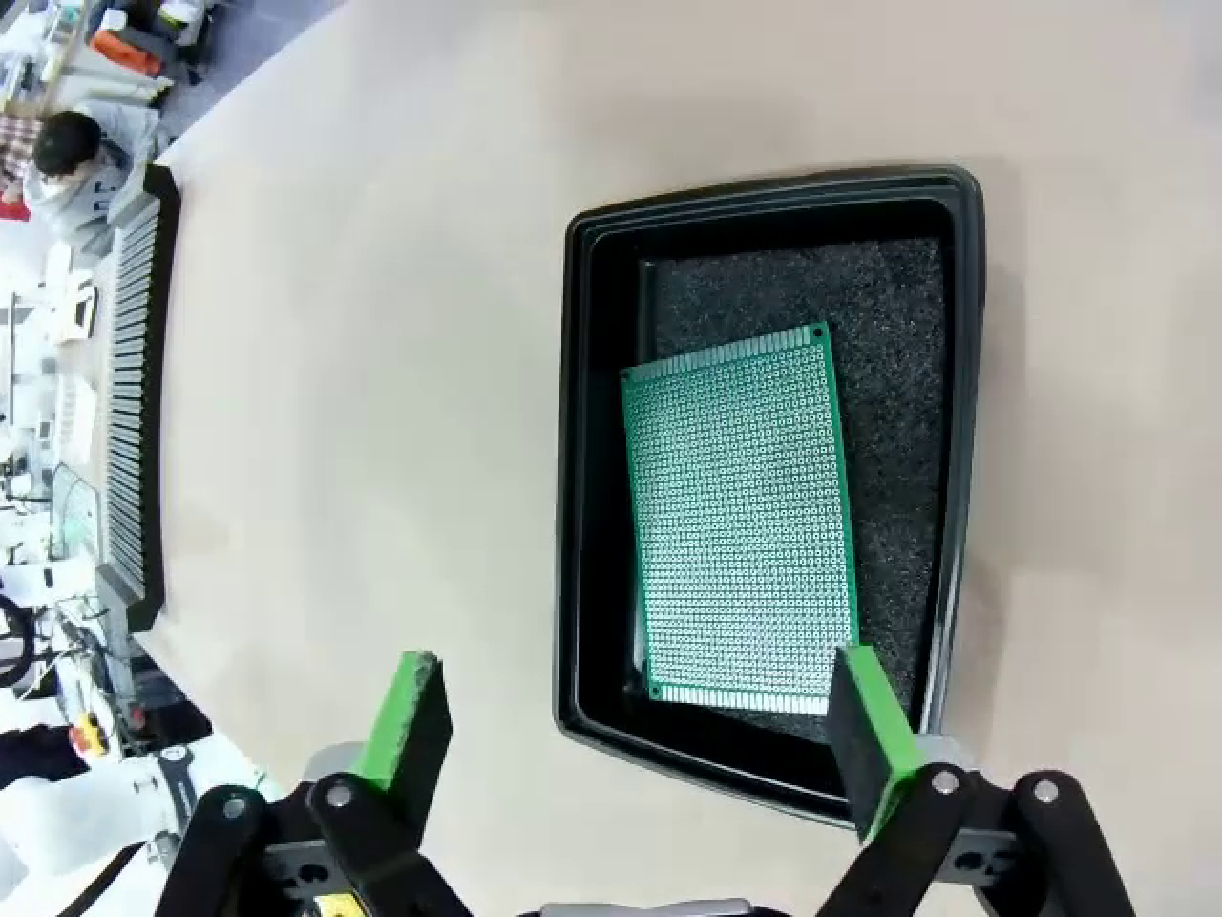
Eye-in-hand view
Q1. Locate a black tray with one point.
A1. <594, 480>

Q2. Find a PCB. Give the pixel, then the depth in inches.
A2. <743, 526>, 8.5 inches

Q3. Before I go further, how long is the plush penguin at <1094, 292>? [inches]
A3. not found

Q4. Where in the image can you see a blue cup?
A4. not visible

